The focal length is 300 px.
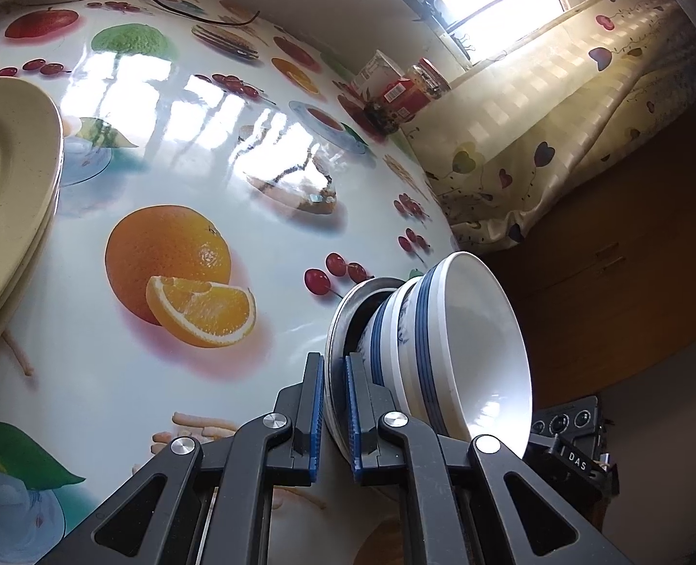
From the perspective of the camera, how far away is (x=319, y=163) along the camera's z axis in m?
0.250

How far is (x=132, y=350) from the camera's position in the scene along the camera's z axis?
0.094 meters

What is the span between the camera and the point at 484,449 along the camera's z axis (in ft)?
0.206

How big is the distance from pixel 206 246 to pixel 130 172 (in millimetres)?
61

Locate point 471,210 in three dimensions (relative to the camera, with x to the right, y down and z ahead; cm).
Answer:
(30.3, -17.5, 66.7)

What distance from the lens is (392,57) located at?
20.05 inches

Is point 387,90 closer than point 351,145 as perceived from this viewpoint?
No

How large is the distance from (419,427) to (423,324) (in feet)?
0.130

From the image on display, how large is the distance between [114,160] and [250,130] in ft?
0.378

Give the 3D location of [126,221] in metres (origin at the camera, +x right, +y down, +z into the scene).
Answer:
(-0.103, -0.029, 0.109)

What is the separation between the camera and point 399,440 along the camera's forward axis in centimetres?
7.1

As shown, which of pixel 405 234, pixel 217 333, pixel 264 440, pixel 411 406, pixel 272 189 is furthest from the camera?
pixel 405 234

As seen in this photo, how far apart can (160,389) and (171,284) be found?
0.156 ft

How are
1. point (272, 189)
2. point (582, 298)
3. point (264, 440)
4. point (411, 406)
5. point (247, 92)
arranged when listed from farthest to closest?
1. point (582, 298)
2. point (247, 92)
3. point (272, 189)
4. point (411, 406)
5. point (264, 440)

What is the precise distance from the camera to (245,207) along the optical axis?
0.168 m

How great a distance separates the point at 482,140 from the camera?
20.57 inches

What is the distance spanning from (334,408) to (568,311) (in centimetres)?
99.3

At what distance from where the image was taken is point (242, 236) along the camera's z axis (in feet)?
0.520

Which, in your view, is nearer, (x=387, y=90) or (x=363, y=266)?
(x=363, y=266)

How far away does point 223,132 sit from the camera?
17.9 centimetres

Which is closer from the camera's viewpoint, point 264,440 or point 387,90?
point 264,440

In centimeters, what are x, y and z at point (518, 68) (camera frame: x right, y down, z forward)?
(36.7, -45.0, 42.8)

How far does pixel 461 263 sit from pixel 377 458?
112 millimetres
